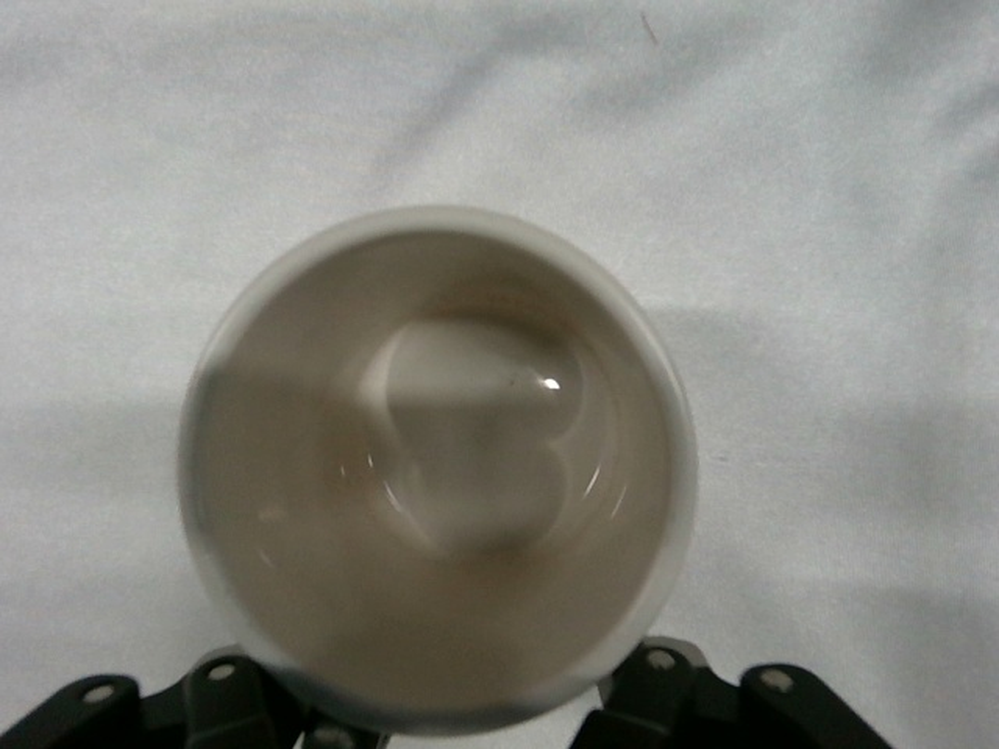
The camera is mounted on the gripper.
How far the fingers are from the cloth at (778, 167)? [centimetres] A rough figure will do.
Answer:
16 cm.
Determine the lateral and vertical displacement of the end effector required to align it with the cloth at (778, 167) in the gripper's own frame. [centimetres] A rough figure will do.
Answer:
Right: 9 cm; up: 12 cm.
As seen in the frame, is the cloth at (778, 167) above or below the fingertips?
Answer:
Above.
